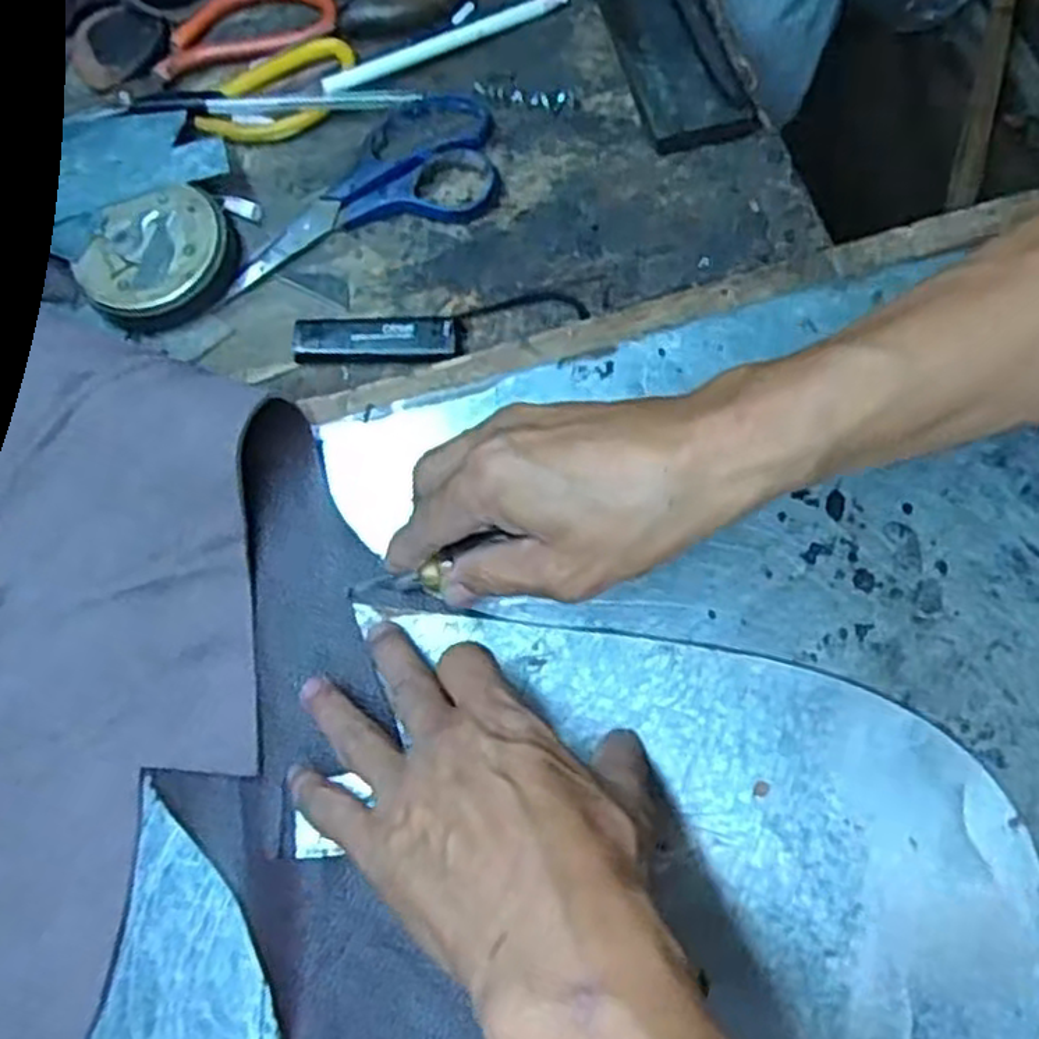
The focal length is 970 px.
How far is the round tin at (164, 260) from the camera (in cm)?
48.1
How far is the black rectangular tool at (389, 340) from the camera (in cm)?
47.6
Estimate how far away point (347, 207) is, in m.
0.488
